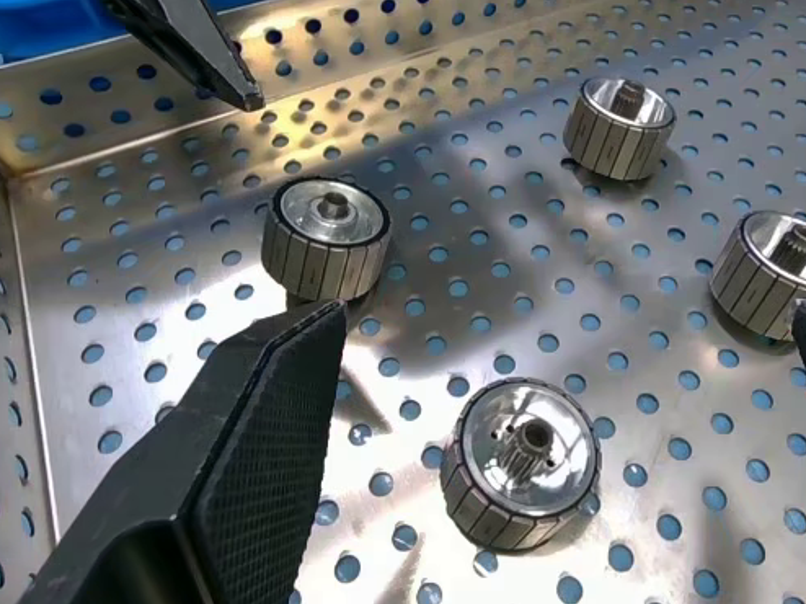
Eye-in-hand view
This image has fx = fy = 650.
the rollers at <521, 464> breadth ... 3 centimetres
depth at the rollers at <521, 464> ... 15 centimetres
